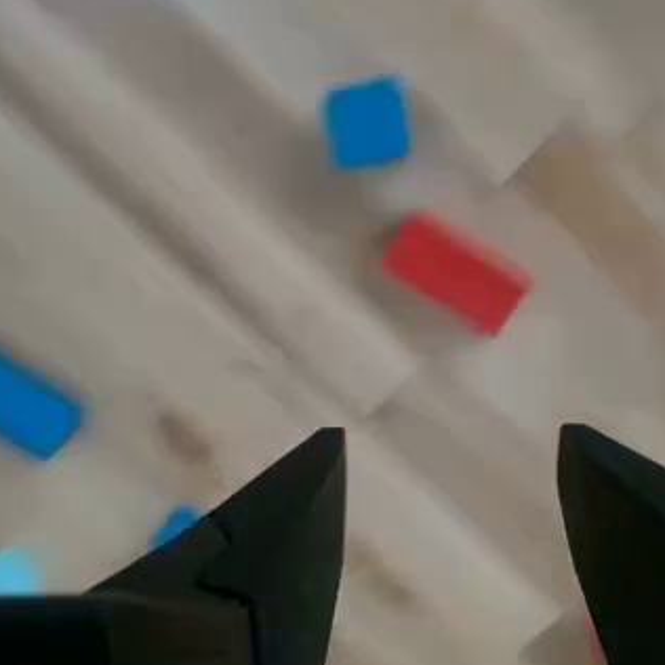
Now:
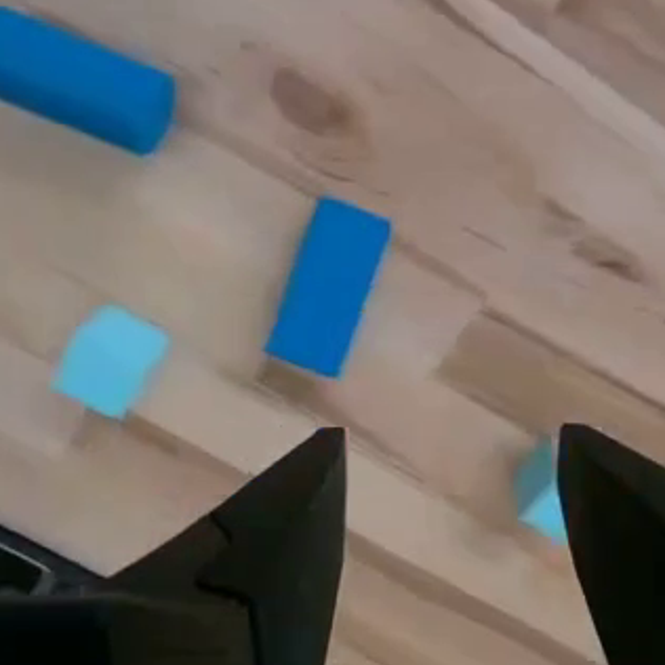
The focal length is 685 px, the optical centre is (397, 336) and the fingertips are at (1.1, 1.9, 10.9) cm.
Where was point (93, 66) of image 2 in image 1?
[21, 399]
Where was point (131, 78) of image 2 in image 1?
[47, 413]
